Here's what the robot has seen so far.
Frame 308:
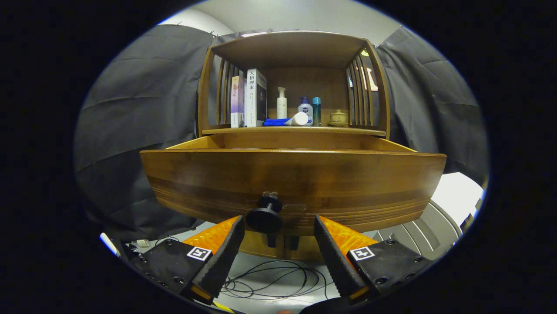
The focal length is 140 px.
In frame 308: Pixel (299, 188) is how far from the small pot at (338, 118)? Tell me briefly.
roughly 499 mm
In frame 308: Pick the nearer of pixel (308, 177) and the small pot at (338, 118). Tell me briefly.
Closer: pixel (308, 177)
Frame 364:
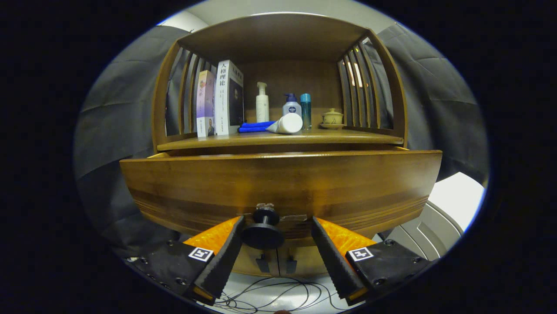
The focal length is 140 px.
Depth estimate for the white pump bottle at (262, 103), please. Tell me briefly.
429 mm from the camera.
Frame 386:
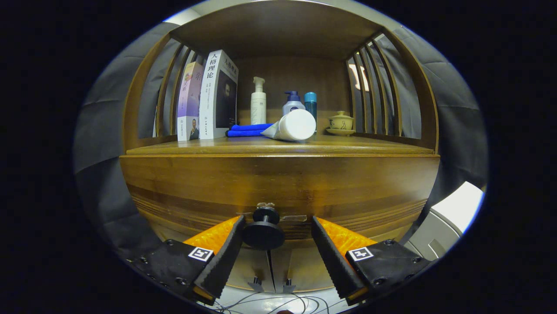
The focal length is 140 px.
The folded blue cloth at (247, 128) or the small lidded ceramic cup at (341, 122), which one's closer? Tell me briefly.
The folded blue cloth, I think.
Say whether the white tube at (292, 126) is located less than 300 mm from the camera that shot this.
Yes
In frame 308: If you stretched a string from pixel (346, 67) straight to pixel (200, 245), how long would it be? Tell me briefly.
~847 mm
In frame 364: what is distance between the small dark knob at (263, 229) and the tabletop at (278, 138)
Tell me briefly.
roughly 156 mm
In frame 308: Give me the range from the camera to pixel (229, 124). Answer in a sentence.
It's 537 mm away.
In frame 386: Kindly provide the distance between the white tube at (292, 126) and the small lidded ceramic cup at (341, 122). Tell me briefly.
Estimated: 275 mm.
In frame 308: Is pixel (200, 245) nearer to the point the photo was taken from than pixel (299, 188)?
Yes
